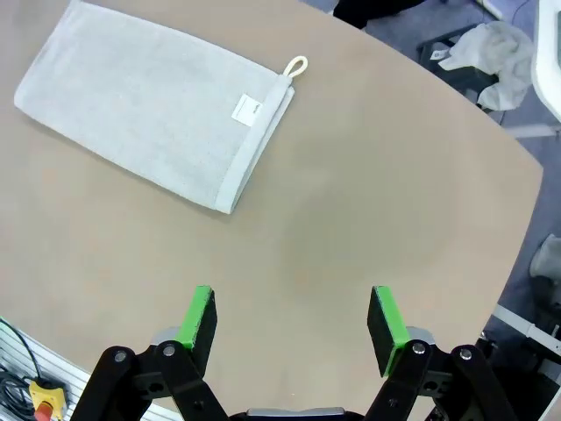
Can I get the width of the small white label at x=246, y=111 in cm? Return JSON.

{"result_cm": 2.7}

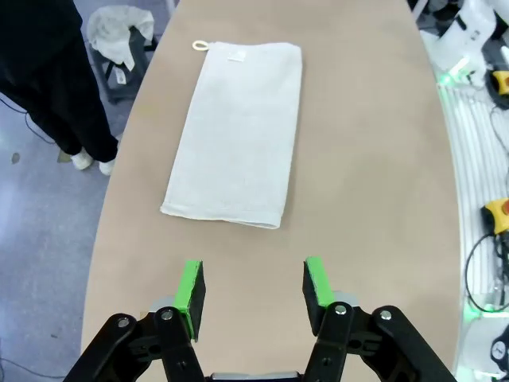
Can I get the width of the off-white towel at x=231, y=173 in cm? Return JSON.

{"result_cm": 17.8}

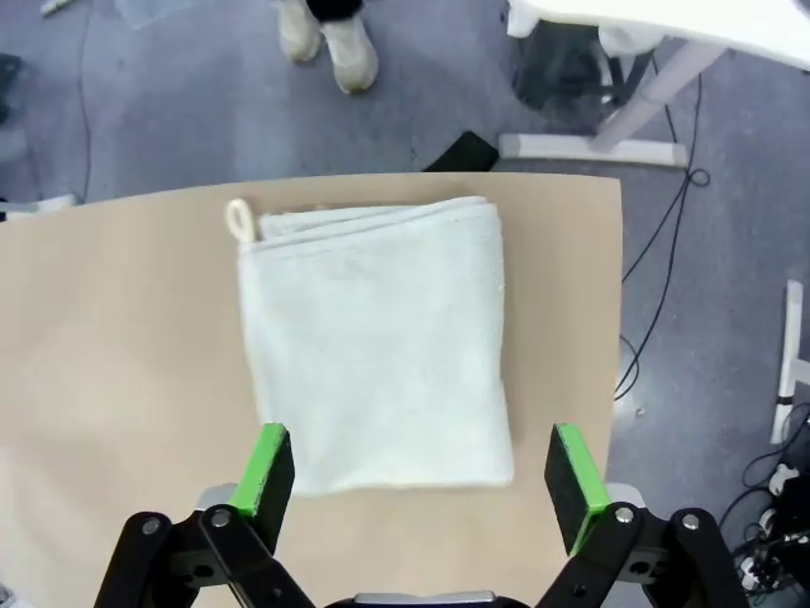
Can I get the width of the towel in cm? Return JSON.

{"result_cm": 16.6}

